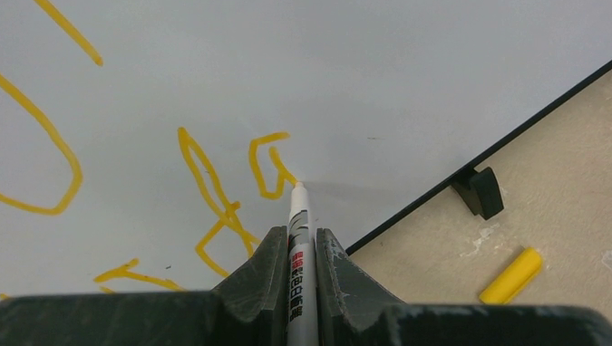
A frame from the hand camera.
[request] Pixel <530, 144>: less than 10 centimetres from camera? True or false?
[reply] false
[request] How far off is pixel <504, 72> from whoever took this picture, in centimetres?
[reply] approx. 19 centimetres
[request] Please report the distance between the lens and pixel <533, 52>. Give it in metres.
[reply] approx. 0.19 metres
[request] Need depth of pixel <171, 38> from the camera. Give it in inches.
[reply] approx. 6 inches
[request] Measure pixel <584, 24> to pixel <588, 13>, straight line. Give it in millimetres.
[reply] approx. 5 millimetres
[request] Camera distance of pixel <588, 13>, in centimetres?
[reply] approx. 19 centimetres
